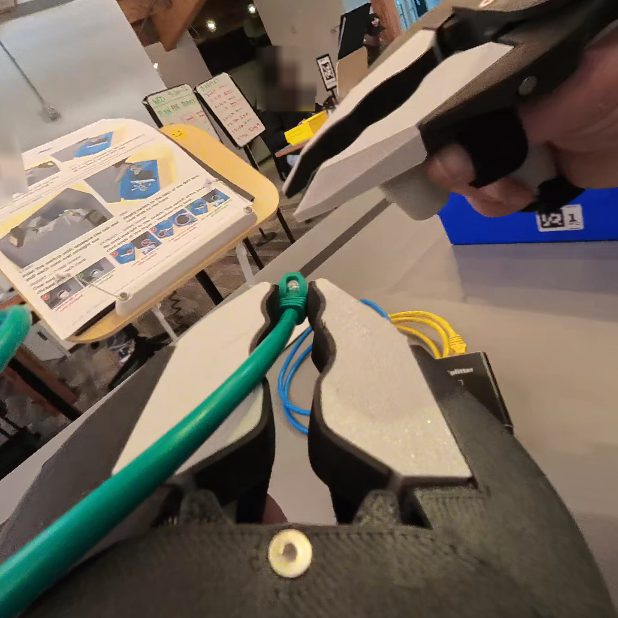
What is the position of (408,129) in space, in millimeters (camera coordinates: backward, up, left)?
(-140, 71, -39)

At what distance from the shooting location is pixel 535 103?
146mm

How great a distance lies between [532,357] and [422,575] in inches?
12.09

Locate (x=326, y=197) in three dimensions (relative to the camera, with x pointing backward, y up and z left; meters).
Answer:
(-0.161, 0.051, -0.007)

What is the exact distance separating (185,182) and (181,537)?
508mm

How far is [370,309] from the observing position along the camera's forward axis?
0.358 ft

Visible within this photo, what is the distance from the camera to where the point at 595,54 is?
13.7 cm

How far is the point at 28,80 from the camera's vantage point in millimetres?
3495

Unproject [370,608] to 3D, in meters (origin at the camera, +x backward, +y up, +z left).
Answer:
(-0.044, -0.038, -0.008)

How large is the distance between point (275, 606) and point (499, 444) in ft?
0.17

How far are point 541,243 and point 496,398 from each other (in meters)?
0.26

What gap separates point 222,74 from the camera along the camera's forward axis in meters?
1.70

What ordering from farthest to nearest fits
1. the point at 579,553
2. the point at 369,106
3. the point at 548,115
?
the point at 369,106 > the point at 548,115 > the point at 579,553

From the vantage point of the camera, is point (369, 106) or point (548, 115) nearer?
point (548, 115)

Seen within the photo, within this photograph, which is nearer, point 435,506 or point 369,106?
point 435,506

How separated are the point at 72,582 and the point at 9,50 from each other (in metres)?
5.21

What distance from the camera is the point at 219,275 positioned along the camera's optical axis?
335.3 centimetres

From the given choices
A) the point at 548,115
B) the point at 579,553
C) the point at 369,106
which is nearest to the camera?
the point at 579,553

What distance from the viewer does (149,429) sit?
0.07 meters

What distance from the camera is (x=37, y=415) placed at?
2.54 metres

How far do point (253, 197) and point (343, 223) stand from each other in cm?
34.4

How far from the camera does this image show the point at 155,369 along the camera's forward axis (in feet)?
0.28
